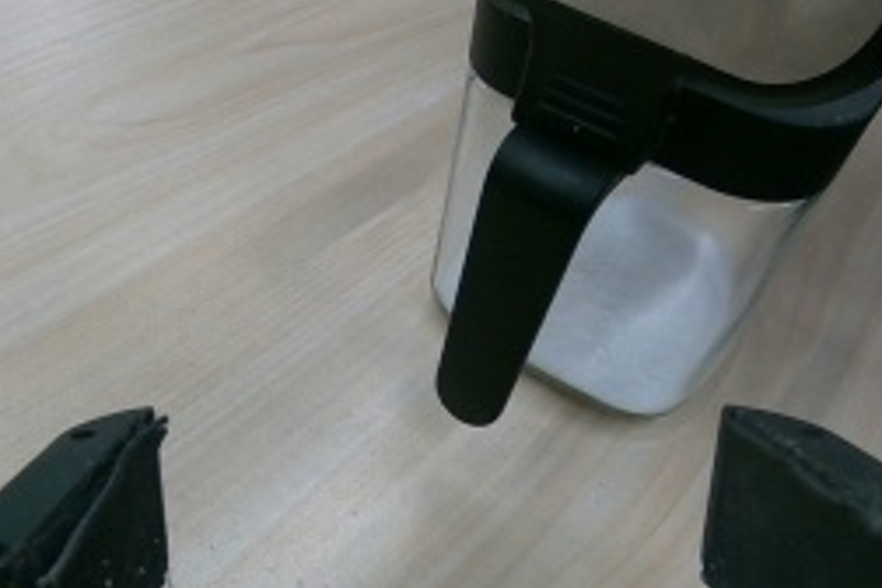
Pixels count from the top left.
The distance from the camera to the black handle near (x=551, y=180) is 119 mm.
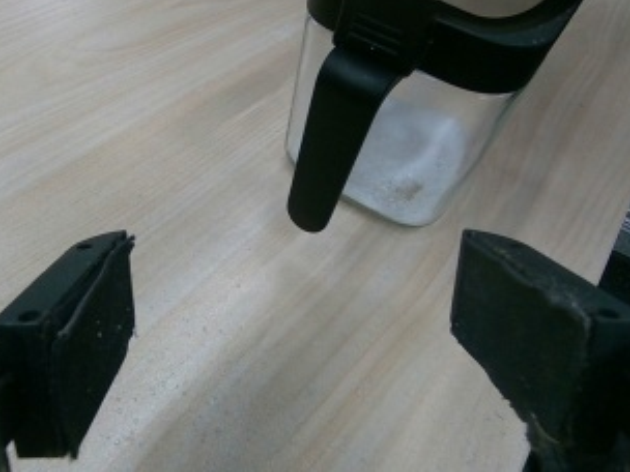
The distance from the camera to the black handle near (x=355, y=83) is 114 mm.
